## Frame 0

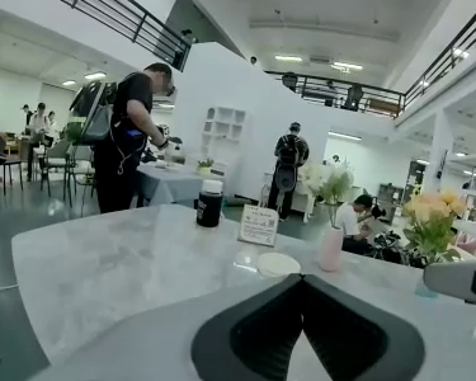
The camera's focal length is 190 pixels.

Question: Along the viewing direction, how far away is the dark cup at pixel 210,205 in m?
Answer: 0.68 metres.

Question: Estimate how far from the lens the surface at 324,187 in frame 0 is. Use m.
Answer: 0.44 metres.

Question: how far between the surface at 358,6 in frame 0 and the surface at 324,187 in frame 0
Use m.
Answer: 5.90 metres.

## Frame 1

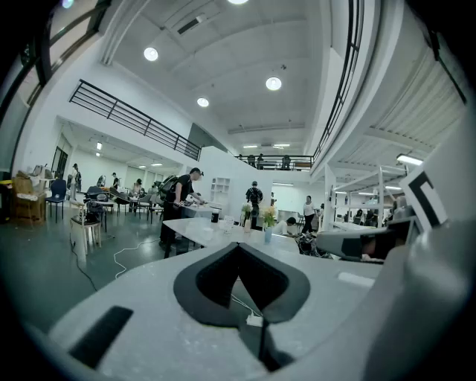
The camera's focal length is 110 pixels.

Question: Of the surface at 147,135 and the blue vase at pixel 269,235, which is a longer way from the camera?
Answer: The surface at 147,135.

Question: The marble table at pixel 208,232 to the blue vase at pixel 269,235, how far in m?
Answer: 0.47 metres.

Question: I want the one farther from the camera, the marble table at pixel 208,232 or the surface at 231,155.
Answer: The surface at 231,155.

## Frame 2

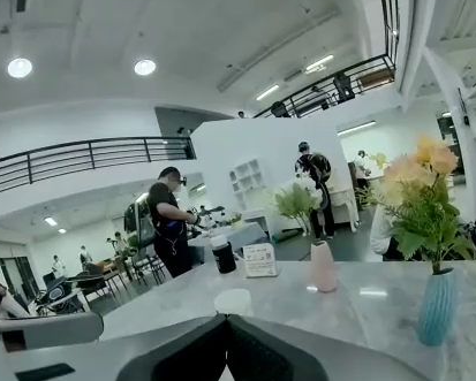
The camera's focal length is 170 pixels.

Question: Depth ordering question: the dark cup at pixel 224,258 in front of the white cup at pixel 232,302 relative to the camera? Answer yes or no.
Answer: No.

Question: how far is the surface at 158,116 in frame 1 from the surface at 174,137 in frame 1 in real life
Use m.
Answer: 1.15 metres.

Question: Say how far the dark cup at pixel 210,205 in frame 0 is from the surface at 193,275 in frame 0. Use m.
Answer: 0.29 metres.

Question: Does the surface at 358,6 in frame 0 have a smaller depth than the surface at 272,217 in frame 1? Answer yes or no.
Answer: No.

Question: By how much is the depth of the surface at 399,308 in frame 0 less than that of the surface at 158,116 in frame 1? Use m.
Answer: 3.25 metres.

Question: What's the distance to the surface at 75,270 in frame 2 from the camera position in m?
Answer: 3.21 metres.

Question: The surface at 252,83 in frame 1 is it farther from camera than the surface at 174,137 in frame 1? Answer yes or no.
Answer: No.

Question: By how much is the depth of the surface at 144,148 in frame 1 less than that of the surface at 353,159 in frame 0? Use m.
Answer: 1.34 metres.

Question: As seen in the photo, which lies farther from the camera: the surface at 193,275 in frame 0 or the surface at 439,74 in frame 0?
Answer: The surface at 439,74 in frame 0.

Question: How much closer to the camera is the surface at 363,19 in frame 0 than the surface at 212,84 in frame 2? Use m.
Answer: 2.98 metres.

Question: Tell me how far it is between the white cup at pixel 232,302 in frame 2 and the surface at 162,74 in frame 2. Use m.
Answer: 6.45 metres.

